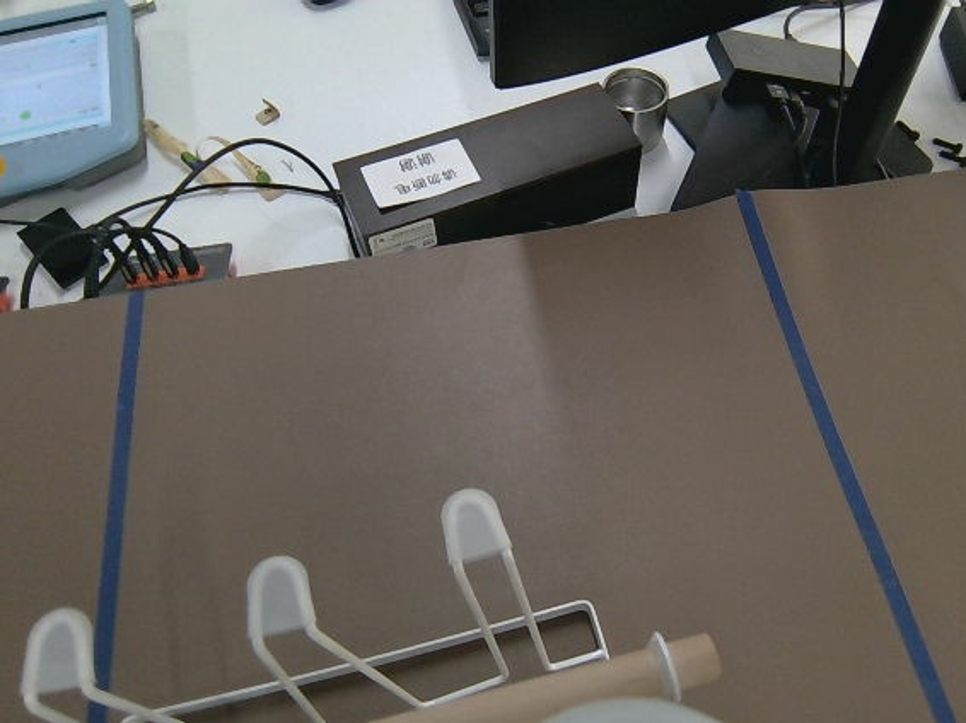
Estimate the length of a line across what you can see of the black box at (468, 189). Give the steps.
Real size ≈ 22.5 cm
Edge pixels: (353, 224), (635, 139)
Apparent size = √((635 − 353)² + (224 − 139)²) = 295 px
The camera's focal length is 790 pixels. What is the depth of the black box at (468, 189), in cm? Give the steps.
Distance = focal length × real size / apparent size = 790 × 22.5 / 295 = 60.3 cm
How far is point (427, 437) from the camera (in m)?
0.450
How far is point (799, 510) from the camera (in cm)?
42.8
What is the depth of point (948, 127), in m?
0.705
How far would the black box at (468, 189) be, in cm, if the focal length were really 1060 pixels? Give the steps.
Distance = focal length × real size / apparent size = 1060 × 22.5 / 295 = 80.8 cm
